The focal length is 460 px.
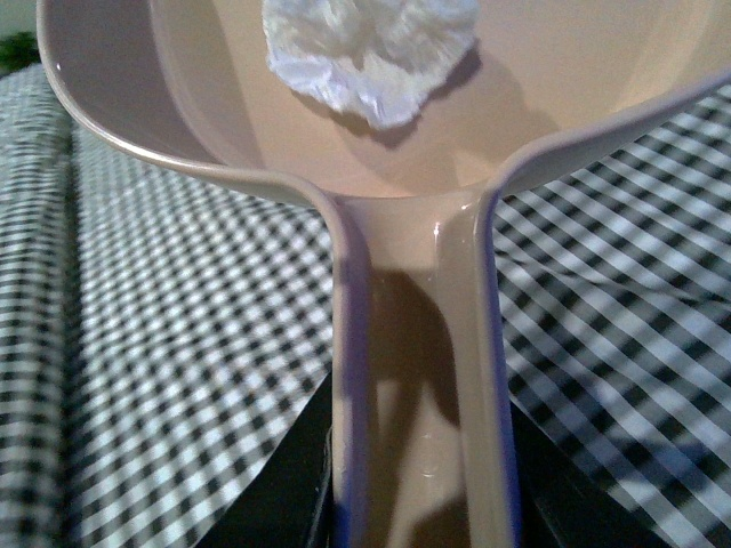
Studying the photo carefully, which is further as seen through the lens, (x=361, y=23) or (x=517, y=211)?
(x=517, y=211)

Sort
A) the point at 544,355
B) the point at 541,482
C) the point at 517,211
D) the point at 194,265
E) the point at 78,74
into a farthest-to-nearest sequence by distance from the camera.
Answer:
the point at 194,265 > the point at 517,211 > the point at 544,355 > the point at 78,74 > the point at 541,482

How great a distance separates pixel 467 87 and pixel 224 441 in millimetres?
261

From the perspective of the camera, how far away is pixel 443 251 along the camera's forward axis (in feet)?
0.31

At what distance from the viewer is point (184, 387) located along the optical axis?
34.4 centimetres

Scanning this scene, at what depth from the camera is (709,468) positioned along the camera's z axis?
20.2cm

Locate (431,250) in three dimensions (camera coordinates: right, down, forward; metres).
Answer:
(0.014, -0.006, 0.097)

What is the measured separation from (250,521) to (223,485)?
0.840ft

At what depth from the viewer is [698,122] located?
1.081 feet

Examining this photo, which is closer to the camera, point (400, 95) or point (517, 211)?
point (400, 95)

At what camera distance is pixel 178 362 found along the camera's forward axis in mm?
363

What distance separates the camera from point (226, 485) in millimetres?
284

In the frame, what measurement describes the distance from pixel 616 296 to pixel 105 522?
35.3cm

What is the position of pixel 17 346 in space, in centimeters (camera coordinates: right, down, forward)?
(-28.3, 5.4, 36.7)

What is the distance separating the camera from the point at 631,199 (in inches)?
12.24

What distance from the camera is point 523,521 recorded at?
7.4 cm

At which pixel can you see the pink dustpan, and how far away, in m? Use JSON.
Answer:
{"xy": [548, 93], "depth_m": 0.147}

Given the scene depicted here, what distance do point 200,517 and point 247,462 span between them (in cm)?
4.2

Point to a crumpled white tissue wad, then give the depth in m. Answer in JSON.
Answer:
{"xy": [368, 51], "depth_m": 0.156}
